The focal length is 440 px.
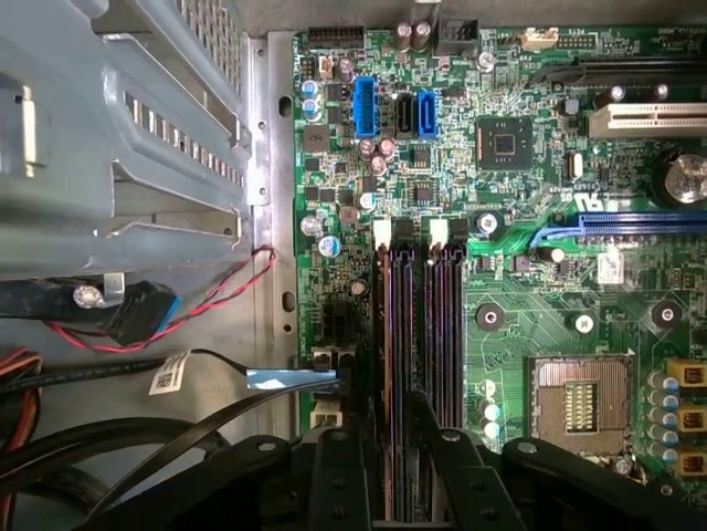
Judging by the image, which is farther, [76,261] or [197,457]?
[197,457]

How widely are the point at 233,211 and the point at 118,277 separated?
1.84 inches

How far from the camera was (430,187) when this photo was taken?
7.04 inches

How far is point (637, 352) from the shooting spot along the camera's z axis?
183 millimetres

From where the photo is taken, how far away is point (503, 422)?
0.601 feet

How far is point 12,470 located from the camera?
0.431 ft

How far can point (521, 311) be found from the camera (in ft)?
0.597

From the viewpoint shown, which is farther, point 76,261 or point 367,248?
point 367,248

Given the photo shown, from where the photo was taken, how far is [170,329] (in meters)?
0.175

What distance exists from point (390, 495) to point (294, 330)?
0.249 feet

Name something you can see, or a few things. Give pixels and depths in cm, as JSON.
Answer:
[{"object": "glossy green motherboard", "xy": [519, 211], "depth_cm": 18.0}]

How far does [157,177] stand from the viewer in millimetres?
95

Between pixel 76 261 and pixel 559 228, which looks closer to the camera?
pixel 76 261

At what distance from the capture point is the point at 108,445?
14.9cm

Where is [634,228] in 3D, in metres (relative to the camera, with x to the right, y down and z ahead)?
(0.112, -0.017, 0.173)

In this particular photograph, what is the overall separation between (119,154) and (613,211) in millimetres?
182

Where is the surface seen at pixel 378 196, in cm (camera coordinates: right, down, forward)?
(1.0, -3.0, 18.0)

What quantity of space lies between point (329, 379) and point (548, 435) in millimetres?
97
